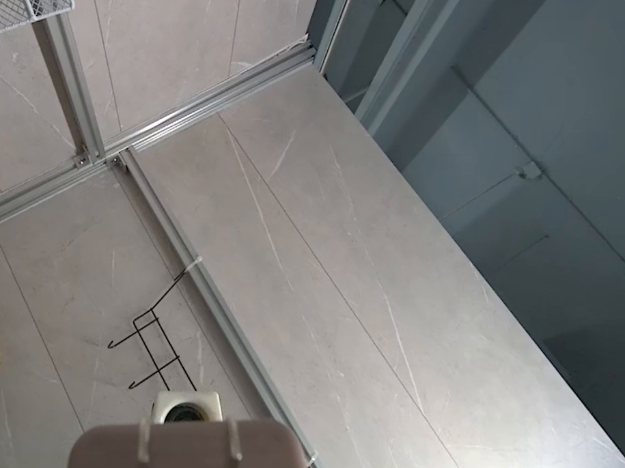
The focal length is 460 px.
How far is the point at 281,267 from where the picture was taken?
Roughly 34 in.

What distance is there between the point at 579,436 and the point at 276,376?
Roughly 20 in.

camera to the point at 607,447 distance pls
Roughly 35 in.

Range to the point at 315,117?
Roughly 39 in.

